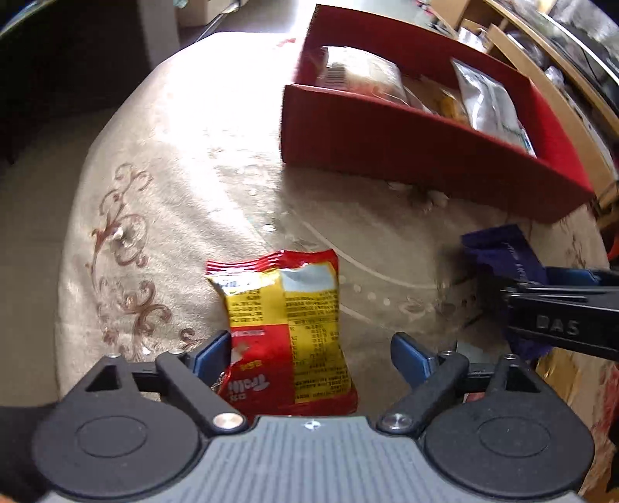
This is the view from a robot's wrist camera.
Does this frame include the embroidered beige cloth? Write 1 for yes and 0 for no.
1
Find the red box. Give the pixel, then the depth in centimetres. (Use "NOT_FOUND" if it's out of view.)
column 406, row 143, 16.2 centimeters
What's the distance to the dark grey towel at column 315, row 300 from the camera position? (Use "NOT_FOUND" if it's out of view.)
NOT_FOUND
Estimate the distance between the camera and the blue packet. (Use "NOT_FOUND" if it's out of view.)
16.9 centimeters.
